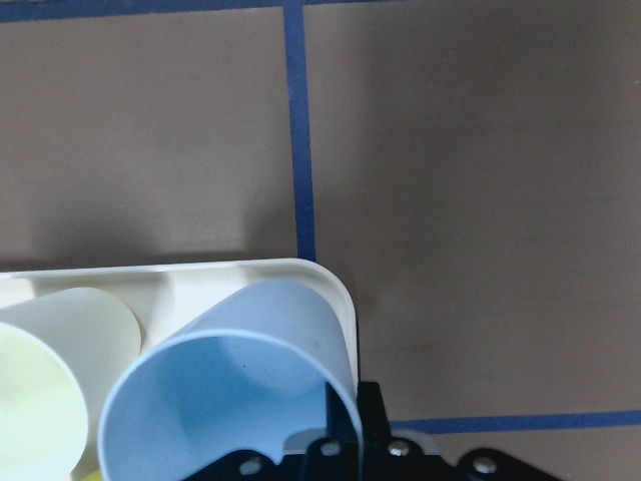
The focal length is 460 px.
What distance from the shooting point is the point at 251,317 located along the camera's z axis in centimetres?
14.1

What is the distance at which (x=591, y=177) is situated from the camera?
0.815 ft

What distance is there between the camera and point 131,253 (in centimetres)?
25.6

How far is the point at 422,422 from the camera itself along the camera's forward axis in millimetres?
275

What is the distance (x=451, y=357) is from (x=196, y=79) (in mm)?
206

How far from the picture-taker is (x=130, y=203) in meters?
0.251

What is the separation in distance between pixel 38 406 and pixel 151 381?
121mm

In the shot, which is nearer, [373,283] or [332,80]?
[332,80]

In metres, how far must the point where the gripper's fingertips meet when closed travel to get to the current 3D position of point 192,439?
0.061

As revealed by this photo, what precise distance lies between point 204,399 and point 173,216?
0.110m

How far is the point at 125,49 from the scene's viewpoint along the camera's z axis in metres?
0.236

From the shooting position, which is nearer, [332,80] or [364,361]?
[332,80]

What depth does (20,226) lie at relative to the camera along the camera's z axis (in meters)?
0.253

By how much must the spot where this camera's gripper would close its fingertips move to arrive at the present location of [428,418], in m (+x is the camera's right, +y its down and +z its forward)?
(0.050, 0.047, 0.115)

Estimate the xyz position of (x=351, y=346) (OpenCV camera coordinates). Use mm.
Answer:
(16, 58, 258)

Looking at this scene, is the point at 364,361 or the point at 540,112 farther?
the point at 364,361

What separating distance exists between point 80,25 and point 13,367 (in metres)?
0.174

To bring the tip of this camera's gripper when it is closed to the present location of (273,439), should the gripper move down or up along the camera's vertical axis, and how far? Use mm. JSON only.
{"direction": "down", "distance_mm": 19}

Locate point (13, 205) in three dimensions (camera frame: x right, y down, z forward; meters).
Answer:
(-0.168, -0.020, 0.251)

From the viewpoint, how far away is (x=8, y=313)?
0.186m

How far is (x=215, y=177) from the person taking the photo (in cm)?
24.9

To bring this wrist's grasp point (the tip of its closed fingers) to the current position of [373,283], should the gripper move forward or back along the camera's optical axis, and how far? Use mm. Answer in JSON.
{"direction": "forward", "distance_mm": 99}

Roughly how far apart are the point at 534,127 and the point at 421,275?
98mm

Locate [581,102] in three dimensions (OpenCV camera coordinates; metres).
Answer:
(0.134, -0.073, 0.241)
